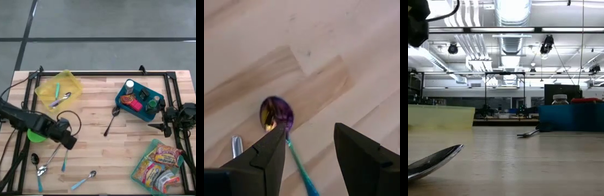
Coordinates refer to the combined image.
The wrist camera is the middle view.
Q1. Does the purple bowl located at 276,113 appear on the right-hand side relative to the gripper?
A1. No

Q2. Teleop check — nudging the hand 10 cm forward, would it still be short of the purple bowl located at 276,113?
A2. No

